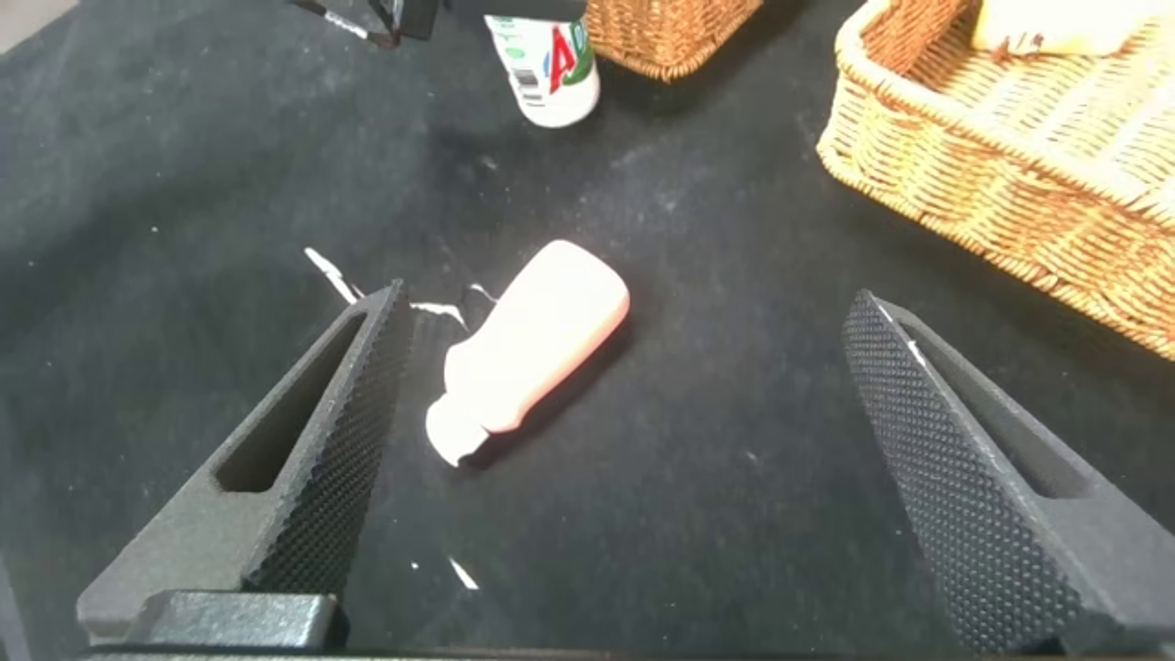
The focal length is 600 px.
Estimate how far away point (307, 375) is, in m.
0.10
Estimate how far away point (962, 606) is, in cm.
8.7
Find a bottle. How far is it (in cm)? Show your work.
Position in the image: (560, 309)
Edge pixels: (429, 437), (603, 263)
Size in pixels = √((603 − 429)² + (437 − 263)²) = 246 px
Real size ≈ 11.6 cm
Depth = focal length × real size ÷ size in pixels = 600 × 11.6 ÷ 246 = 28.3 cm
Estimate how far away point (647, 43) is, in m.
0.35
